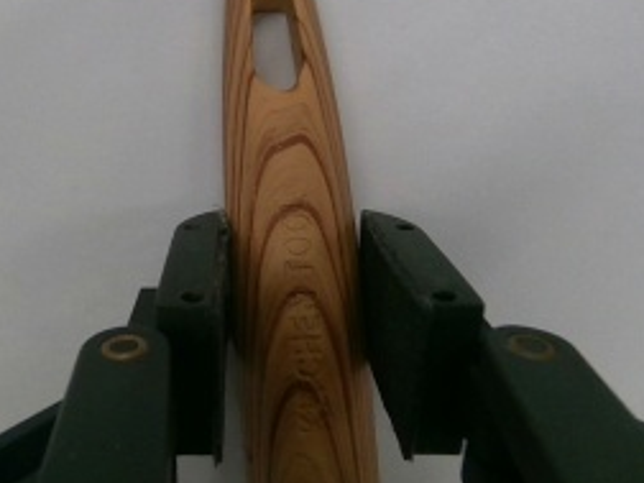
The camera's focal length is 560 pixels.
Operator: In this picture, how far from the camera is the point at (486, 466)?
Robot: 73 millimetres
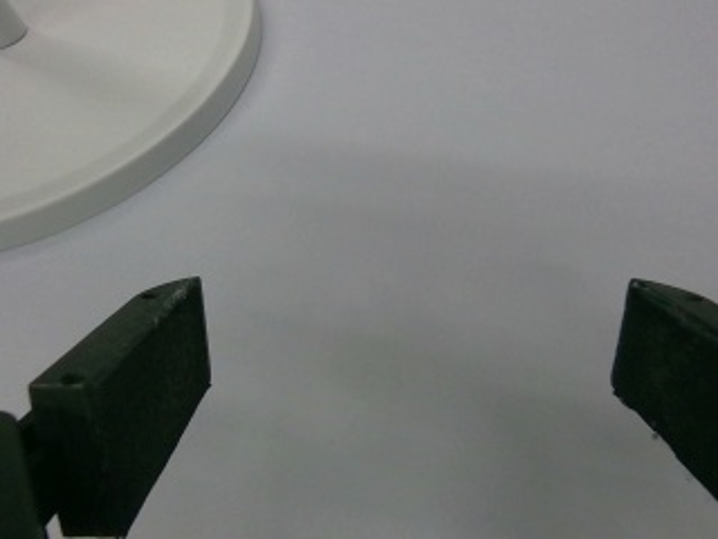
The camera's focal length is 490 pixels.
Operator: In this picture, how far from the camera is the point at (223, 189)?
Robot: 159 millimetres
